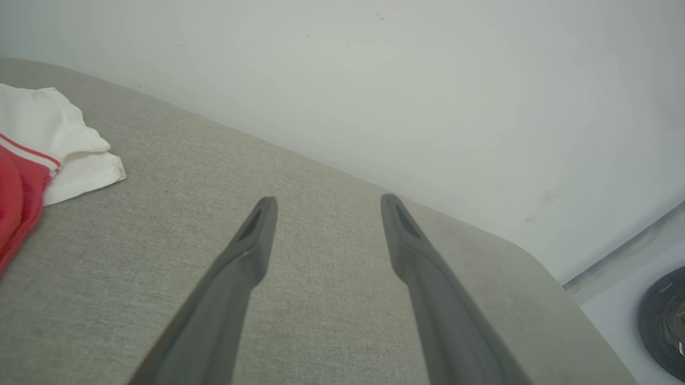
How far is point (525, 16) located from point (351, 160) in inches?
18.23

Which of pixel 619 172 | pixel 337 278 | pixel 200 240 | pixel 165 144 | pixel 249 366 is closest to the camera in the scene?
pixel 249 366

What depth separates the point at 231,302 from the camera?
0.217ft

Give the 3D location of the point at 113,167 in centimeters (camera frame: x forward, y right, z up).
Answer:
(23.3, -20.7, 1.5)

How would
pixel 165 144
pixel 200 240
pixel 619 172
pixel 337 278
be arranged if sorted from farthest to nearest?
pixel 619 172 > pixel 165 144 > pixel 337 278 > pixel 200 240

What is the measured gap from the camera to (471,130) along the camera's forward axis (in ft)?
2.07

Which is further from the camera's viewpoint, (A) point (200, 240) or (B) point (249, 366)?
(A) point (200, 240)

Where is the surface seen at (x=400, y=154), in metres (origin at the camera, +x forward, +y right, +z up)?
(0.648, 0.146, 0.075)

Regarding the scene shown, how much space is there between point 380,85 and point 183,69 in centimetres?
39.6

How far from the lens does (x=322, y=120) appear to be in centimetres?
58.4

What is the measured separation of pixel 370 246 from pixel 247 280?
26.0 cm

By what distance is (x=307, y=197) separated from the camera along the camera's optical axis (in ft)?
1.13

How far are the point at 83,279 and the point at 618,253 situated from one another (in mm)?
1485

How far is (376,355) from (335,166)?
1.548 feet

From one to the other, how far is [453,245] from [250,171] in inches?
13.31

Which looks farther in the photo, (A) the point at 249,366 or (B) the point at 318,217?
(B) the point at 318,217

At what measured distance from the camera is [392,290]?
28.4 cm

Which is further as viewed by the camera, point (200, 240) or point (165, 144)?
point (165, 144)

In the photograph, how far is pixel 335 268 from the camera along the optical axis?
27.0cm

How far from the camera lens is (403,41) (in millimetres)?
511

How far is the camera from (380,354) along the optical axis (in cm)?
22.0

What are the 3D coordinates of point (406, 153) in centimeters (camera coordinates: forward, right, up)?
(64.8, 16.2, 7.7)

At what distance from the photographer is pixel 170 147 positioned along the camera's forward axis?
0.30 meters
